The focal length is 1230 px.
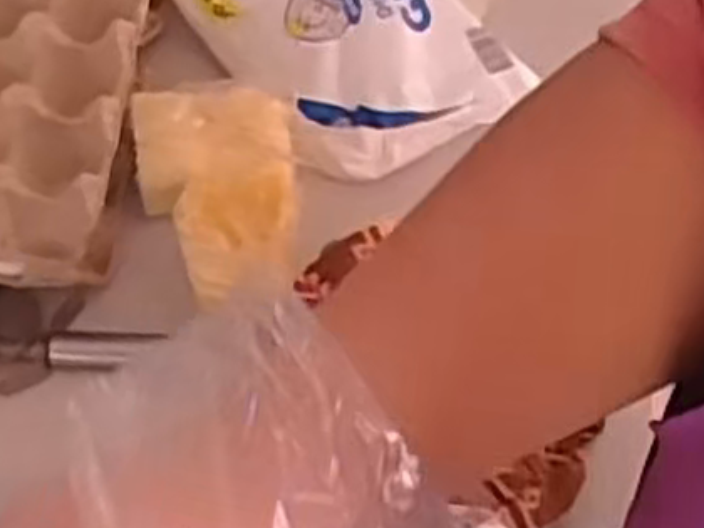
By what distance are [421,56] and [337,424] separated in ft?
1.495

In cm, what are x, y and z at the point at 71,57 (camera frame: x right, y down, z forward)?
(-14.8, -10.9, 63.9)

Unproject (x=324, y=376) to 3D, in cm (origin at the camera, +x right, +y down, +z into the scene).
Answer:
(-0.6, 2.4, 27.1)

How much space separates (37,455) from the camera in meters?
0.573

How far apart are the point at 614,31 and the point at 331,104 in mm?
347

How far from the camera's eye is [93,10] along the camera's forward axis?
67.3cm

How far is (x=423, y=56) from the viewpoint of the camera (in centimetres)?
69.5

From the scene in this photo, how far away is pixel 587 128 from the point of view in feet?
1.137

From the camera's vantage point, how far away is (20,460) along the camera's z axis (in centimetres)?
57.4

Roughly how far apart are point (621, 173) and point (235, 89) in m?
0.369

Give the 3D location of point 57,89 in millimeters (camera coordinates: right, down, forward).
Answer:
(-159, -94, 653)

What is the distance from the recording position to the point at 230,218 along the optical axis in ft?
2.006

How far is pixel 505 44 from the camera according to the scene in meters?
0.715

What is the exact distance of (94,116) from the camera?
0.609m

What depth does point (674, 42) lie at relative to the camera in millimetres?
349

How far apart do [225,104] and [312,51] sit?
6.9cm

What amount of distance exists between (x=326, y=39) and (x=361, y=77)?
0.101ft
